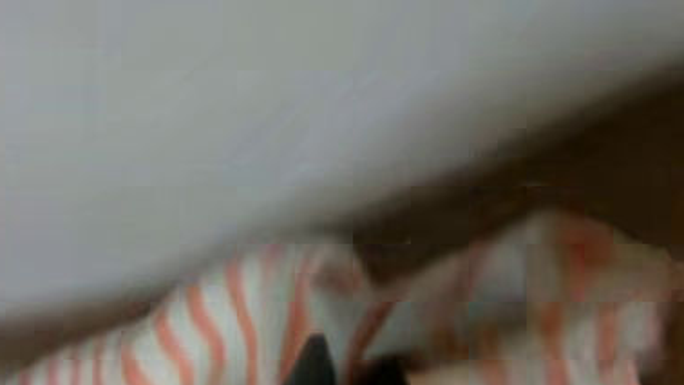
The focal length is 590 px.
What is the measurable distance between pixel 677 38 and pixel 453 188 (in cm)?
19.1

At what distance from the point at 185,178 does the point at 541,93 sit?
27.3 centimetres

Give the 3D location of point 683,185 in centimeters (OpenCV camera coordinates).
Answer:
(21.8, -0.5, 37.2)

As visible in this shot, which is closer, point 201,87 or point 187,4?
point 187,4

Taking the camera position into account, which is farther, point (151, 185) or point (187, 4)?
point (151, 185)

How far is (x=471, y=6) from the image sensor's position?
0.354 meters

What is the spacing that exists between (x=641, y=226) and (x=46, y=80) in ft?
1.275

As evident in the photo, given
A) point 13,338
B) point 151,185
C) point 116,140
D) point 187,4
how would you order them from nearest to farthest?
point 187,4 → point 116,140 → point 151,185 → point 13,338

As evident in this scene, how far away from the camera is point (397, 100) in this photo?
41.0cm

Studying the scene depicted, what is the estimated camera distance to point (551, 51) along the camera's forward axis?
15.42 inches

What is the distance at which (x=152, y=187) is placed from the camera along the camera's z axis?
45.2cm

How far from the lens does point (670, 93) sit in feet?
1.321

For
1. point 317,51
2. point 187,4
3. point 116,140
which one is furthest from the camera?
point 116,140

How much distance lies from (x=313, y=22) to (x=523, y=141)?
0.198 meters

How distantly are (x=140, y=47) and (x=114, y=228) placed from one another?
19.1 cm

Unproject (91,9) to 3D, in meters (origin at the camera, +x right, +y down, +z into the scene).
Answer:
(-0.142, -0.104, 0.329)

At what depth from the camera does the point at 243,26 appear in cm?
34.7

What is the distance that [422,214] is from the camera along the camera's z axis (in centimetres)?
47.8

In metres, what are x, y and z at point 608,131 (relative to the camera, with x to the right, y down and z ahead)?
(0.191, -0.044, 0.416)

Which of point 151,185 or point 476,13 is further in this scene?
point 151,185

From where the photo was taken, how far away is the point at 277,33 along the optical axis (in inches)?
13.92

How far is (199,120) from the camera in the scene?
40.4cm

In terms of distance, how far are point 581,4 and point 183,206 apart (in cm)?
32.9
